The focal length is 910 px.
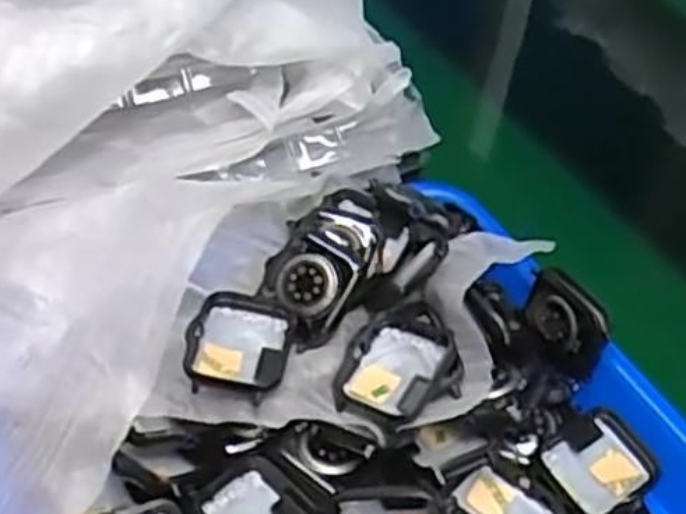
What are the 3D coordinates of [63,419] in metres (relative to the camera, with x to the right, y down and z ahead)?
(-0.099, 0.058, 0.329)

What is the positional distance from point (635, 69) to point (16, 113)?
71.4cm

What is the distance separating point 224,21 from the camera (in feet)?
1.249

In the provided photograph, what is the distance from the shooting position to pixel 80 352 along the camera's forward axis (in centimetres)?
33.6

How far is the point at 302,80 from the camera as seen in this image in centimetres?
42.0

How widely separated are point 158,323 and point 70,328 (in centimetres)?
4.0

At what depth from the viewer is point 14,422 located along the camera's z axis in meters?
0.336

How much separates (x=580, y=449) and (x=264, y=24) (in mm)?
219

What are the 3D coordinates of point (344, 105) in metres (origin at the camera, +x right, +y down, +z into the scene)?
(0.001, -0.069, 0.413)

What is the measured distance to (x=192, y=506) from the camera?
32.0 cm

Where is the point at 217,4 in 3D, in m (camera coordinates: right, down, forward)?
(-0.053, -0.106, 0.384)

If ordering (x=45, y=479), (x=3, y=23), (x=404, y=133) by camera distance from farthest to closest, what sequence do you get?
(x=404, y=133) > (x=3, y=23) > (x=45, y=479)

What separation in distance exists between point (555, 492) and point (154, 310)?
0.536ft

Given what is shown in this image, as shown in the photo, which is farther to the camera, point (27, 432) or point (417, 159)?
point (417, 159)

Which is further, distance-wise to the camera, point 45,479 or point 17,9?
point 17,9

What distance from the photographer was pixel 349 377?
0.356 meters

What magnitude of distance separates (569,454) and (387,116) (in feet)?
0.586

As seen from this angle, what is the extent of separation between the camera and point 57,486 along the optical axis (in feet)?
1.026

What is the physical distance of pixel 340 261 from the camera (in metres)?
0.372

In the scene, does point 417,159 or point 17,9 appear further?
point 417,159

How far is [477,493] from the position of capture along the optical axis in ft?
1.140

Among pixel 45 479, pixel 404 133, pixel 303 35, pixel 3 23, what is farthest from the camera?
pixel 404 133

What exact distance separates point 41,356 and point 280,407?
9.2 cm
